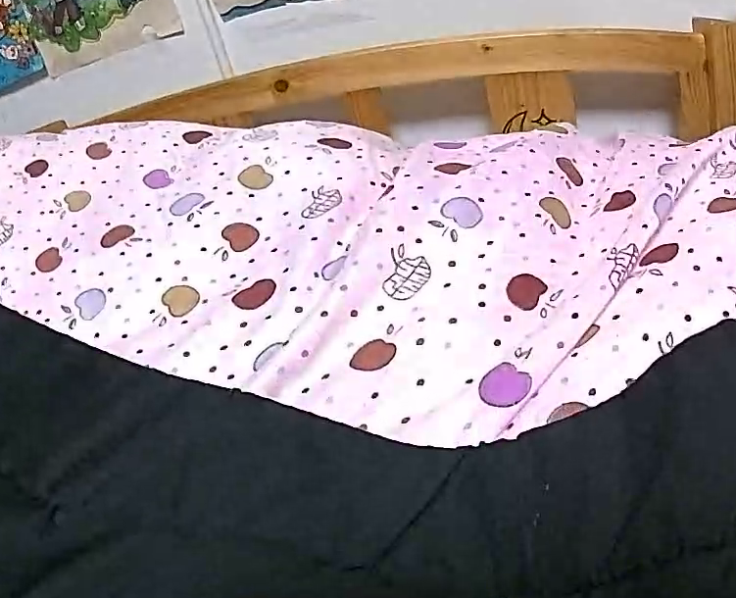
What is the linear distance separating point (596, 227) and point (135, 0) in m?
0.783

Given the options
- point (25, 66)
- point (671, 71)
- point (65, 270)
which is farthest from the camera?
point (25, 66)

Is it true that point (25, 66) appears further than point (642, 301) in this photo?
Yes

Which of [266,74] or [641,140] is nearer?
[641,140]

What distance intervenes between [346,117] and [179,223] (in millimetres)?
542

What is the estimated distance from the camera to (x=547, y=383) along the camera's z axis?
184 mm

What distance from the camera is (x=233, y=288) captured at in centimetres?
26.7

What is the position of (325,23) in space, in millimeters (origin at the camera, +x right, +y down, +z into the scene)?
(-39, -384, 774)

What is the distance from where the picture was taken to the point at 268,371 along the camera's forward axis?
219 millimetres

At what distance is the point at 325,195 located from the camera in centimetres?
30.1

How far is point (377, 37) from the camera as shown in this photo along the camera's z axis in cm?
77.8

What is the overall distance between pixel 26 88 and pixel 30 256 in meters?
0.741

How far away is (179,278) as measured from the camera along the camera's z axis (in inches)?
10.81

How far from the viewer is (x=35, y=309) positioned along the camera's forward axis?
270 millimetres

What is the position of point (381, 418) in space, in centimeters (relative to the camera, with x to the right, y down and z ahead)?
(0.5, 3.7, 18.8)

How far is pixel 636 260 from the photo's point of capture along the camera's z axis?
22.5 centimetres

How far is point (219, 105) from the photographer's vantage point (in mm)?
798

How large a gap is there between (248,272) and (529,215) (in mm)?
130

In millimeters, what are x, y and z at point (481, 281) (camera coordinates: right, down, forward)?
(44, -8, 232)

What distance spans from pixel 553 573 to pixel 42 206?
0.333 meters

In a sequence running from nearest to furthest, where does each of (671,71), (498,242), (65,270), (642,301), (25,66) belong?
(642,301)
(498,242)
(65,270)
(671,71)
(25,66)

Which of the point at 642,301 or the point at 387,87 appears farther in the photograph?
the point at 387,87

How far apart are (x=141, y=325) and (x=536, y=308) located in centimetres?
16.8
